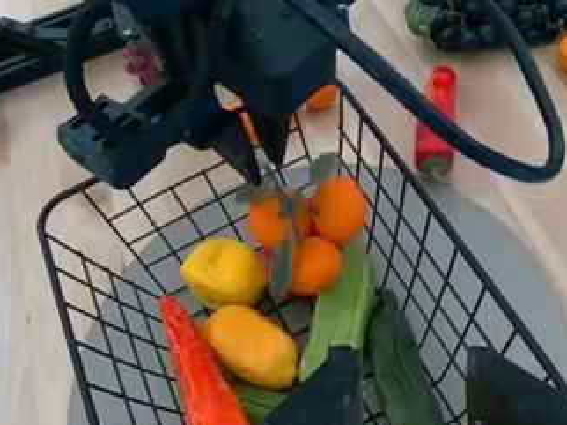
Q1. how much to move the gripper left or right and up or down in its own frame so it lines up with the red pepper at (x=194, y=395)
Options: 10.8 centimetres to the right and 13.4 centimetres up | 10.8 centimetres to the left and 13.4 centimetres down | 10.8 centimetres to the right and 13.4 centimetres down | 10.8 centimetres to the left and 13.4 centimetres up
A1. 10.8 centimetres to the left and 13.4 centimetres down

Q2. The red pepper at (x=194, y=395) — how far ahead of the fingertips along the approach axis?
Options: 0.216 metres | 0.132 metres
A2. 0.216 metres

